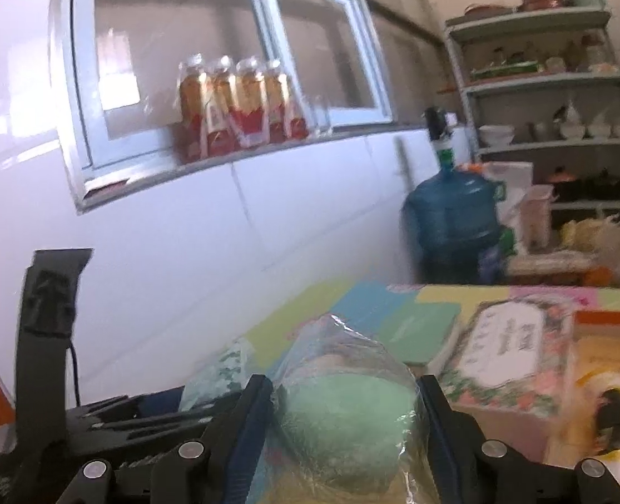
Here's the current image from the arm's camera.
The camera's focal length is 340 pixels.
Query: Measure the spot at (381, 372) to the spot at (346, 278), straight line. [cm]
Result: Approx. 65.1 centimetres
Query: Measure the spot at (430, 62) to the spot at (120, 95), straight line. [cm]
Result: Approx. 202.3 centimetres
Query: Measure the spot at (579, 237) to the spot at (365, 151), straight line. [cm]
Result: Approx. 78.9 centimetres
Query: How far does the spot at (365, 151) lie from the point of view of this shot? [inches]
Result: Approx. 33.7 inches
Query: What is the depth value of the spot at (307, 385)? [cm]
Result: Approx. 10.2 centimetres
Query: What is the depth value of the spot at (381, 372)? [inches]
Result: Approx. 4.2 inches
